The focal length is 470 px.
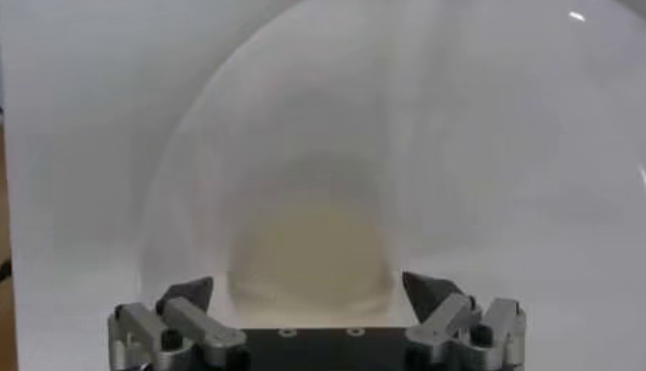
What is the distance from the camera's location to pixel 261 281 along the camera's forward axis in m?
0.246

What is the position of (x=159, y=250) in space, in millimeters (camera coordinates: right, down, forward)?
(-79, 31, 221)

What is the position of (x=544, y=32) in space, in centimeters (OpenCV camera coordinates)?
(10.8, -7.5, 23.6)

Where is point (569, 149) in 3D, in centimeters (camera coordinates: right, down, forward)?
(12.8, -1.9, 25.3)

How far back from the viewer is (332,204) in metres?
0.244

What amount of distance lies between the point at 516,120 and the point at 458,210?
5.5 centimetres

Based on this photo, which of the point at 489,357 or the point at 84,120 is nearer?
the point at 489,357

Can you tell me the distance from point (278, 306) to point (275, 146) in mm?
86

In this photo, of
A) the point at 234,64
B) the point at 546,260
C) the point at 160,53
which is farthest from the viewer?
the point at 546,260

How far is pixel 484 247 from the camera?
0.839ft

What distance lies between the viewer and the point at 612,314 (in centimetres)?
26.3

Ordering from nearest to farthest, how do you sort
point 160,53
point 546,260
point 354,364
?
point 354,364 < point 160,53 < point 546,260

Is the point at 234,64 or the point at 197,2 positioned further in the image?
the point at 197,2

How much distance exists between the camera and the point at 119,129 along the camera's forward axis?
0.772ft

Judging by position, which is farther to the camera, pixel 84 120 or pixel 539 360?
pixel 539 360

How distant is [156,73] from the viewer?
0.235m

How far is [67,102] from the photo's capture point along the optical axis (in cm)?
23.1

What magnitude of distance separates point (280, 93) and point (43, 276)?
156 mm

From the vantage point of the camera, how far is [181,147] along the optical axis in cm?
21.6

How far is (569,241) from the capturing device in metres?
0.259

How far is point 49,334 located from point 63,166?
0.295 feet

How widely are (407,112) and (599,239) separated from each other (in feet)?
0.407

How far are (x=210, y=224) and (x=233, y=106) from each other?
0.059 meters
